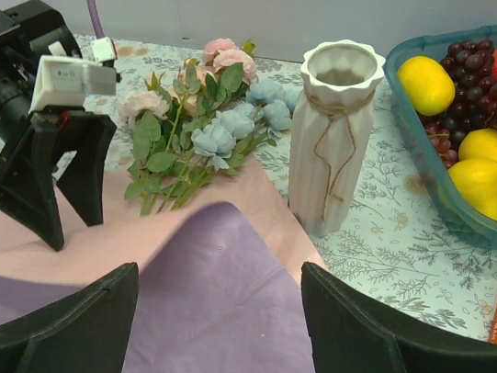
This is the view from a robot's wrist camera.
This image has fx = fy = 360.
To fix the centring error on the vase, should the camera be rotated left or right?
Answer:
Right.
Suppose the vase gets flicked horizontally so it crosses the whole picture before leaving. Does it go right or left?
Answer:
Left.
